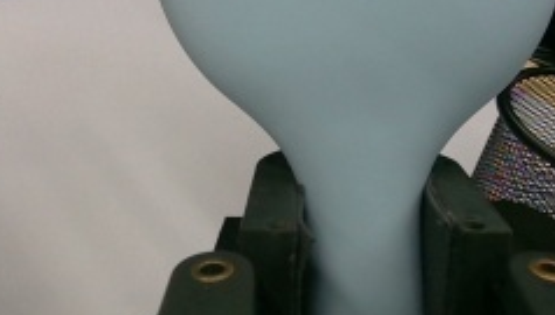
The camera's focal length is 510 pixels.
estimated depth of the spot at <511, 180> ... 21.3 cm
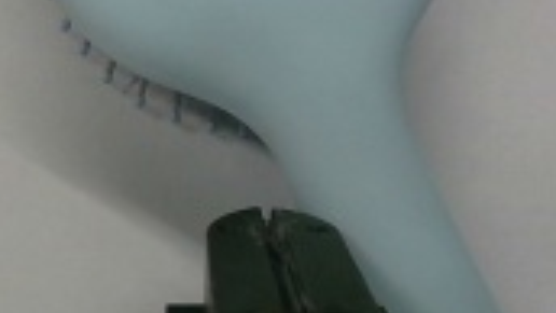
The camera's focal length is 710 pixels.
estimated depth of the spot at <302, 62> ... 10.7 cm
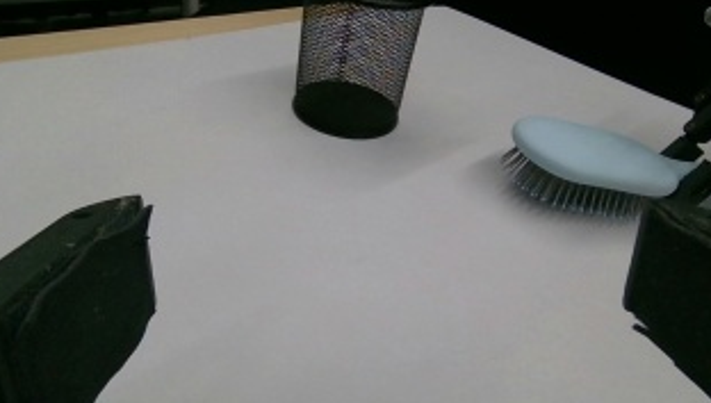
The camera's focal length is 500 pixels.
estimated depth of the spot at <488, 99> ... 46.3 cm
